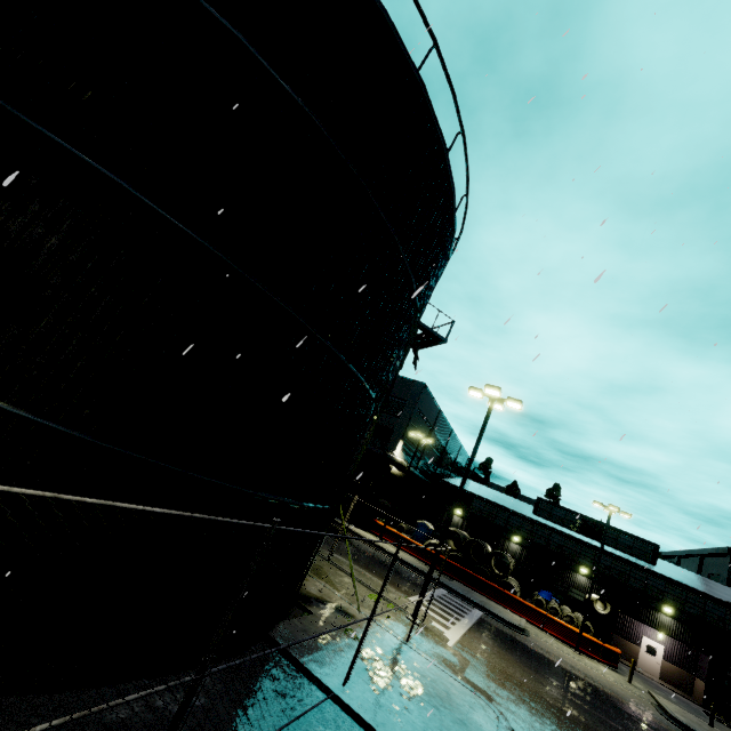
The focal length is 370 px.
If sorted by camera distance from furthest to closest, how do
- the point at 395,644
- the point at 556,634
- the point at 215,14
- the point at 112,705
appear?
the point at 556,634 → the point at 395,644 → the point at 215,14 → the point at 112,705

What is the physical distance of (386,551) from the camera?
1080 inches

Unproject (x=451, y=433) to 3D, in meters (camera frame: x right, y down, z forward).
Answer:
(11.82, 9.31, 50.09)

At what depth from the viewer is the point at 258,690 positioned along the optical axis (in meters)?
6.46

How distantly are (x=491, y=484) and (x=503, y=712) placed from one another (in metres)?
72.9

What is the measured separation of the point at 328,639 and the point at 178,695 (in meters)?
4.58

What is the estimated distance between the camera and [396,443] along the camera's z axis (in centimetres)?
3538

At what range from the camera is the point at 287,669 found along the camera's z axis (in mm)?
7438

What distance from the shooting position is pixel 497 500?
40.2m

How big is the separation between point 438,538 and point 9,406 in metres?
41.0

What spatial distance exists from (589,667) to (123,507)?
30.7 m

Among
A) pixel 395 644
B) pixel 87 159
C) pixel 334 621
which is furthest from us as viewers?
pixel 395 644

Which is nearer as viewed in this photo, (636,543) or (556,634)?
(556,634)

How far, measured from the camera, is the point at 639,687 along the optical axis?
2328cm

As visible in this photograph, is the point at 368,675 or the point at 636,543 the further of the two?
the point at 636,543

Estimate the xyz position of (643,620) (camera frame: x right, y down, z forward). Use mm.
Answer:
(23268, 21357, 30578)

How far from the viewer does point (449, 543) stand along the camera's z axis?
119 feet

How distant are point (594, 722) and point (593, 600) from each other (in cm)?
1884

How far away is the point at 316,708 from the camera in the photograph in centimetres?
672

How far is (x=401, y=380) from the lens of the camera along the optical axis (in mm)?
38469

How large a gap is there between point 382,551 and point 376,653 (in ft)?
61.8

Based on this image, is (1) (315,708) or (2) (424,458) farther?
(2) (424,458)

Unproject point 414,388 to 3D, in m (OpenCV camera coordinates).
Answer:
(4.95, 2.39, 37.28)
